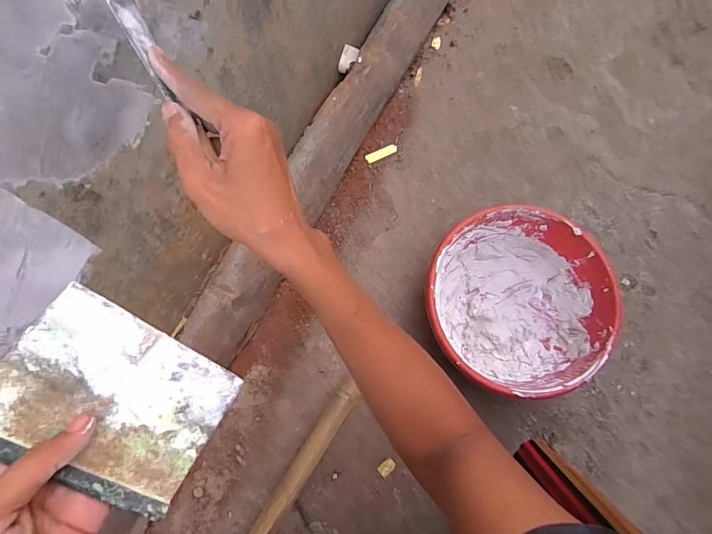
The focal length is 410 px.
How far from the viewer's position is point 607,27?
30.32 inches

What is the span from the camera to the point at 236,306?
22.41 inches

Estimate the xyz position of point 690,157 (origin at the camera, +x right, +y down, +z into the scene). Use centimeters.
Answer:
(59.8, -19.5, 68.2)

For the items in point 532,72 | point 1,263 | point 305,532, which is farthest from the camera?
point 532,72

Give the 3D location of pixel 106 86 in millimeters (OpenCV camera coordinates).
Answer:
(-185, -135, 316)

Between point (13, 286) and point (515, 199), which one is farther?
point (515, 199)

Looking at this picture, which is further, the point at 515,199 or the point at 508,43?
the point at 508,43

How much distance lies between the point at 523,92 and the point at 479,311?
1.415ft

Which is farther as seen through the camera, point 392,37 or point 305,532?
point 392,37

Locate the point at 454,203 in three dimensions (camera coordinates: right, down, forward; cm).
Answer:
(16.5, -10.7, 66.3)

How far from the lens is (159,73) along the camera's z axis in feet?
0.877

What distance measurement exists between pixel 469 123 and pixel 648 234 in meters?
0.351

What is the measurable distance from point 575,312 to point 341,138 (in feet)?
1.450

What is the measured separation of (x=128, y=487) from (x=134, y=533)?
0.393m

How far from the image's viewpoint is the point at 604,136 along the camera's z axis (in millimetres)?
686

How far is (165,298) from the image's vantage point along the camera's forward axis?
1.702 feet

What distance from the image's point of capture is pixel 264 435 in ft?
1.892

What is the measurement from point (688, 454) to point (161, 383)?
687 millimetres

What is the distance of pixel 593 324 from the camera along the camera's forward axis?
1.806 ft

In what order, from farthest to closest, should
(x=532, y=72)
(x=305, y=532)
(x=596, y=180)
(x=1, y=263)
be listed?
1. (x=532, y=72)
2. (x=596, y=180)
3. (x=305, y=532)
4. (x=1, y=263)

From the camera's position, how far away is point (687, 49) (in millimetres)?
746

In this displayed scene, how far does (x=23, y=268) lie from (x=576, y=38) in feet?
3.036

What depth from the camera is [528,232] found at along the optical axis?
0.598m
